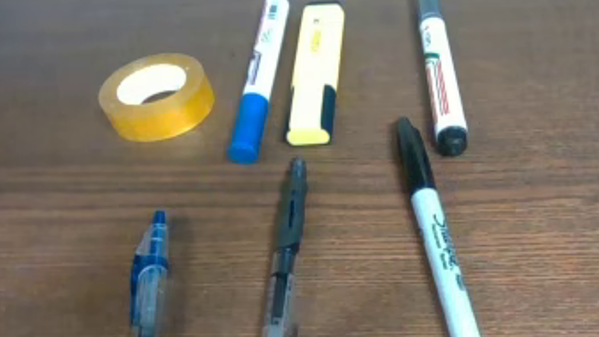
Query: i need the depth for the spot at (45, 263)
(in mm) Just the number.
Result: 286
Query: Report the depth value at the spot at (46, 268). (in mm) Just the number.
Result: 284
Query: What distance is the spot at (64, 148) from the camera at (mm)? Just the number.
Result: 339
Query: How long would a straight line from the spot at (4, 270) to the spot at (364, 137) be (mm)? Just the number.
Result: 180
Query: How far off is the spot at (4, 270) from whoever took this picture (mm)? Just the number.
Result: 289
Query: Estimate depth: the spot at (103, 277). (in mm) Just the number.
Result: 274
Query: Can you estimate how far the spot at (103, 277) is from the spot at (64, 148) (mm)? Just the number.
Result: 97
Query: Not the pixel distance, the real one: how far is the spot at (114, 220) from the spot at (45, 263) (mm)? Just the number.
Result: 34
